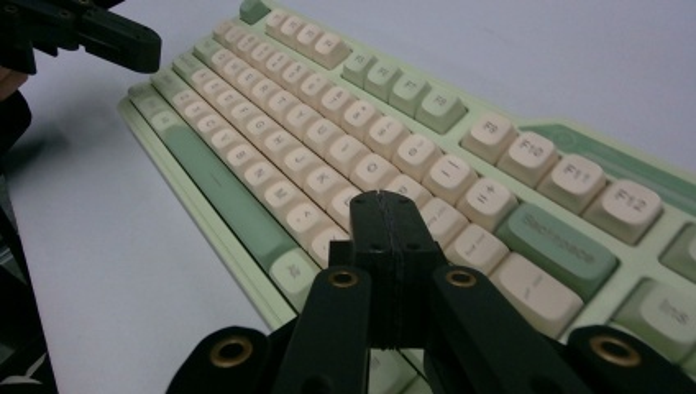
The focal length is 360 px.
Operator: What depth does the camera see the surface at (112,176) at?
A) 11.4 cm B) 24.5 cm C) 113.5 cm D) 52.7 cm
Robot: B)
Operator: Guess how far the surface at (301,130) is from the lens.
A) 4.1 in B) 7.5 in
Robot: B)
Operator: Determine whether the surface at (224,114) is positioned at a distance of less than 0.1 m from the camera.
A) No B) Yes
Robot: A)
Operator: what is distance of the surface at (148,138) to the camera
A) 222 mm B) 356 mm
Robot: A)
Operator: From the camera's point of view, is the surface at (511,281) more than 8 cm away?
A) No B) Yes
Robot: B)
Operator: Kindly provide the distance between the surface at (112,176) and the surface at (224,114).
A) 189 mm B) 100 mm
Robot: B)
